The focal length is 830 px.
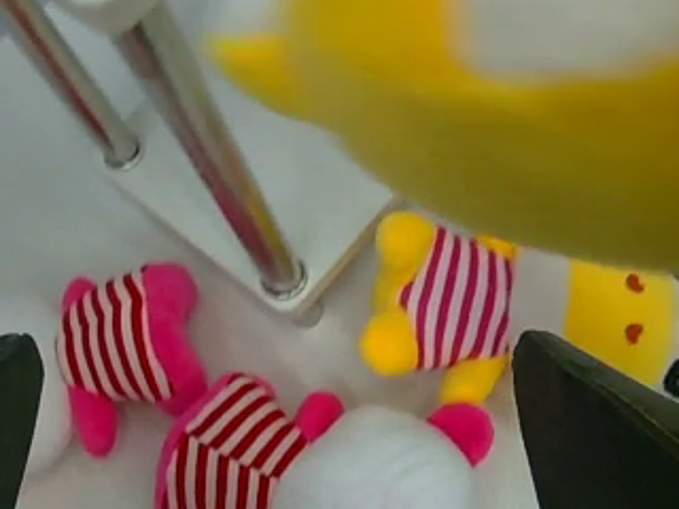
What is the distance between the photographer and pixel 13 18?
0.43 m

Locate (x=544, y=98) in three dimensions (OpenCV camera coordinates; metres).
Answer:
(0.020, -0.015, 0.084)

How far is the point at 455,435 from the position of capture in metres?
0.48

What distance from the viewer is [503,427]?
1.721 ft

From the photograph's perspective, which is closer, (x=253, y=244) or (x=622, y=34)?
(x=622, y=34)

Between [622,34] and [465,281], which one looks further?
[465,281]

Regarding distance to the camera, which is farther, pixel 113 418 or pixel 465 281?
pixel 113 418

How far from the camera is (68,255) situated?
62.8 centimetres

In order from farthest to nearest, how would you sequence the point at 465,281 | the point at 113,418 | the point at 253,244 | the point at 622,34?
the point at 113,418 > the point at 465,281 > the point at 253,244 > the point at 622,34

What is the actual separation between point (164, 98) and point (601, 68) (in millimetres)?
269

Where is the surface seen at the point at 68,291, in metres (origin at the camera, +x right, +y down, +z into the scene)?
(-0.191, 0.026, 0.570)

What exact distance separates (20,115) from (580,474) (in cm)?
66.9

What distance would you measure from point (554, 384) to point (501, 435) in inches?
16.09

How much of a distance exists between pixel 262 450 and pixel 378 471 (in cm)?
6.9

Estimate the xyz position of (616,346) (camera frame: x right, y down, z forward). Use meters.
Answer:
(0.149, 0.050, 0.463)

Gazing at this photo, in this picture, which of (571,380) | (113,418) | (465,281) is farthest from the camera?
(113,418)

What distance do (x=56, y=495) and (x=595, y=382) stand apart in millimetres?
513

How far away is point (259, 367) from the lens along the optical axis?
0.57m

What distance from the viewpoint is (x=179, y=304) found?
0.54m

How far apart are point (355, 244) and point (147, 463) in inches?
8.03

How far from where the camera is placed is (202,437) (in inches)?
18.49

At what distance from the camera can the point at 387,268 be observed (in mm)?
506

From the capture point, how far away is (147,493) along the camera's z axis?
54.3 centimetres
